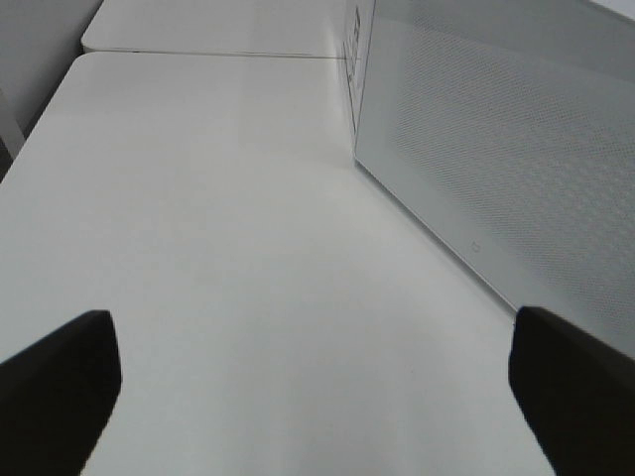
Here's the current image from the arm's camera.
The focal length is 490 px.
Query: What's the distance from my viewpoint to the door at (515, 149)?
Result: 0.340 m
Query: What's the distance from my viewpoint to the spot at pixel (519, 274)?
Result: 0.380 m
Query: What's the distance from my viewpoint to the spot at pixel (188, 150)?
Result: 0.541 m
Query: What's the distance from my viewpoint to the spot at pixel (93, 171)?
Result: 0.515 m
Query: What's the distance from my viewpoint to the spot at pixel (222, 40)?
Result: 0.706 m
